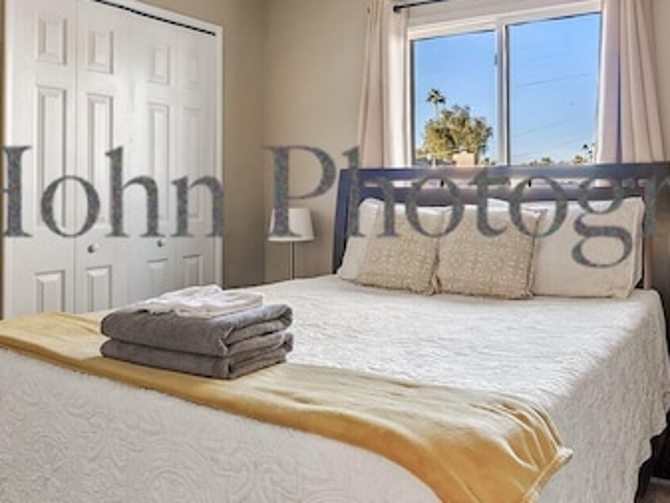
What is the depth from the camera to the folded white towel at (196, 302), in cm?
168.8
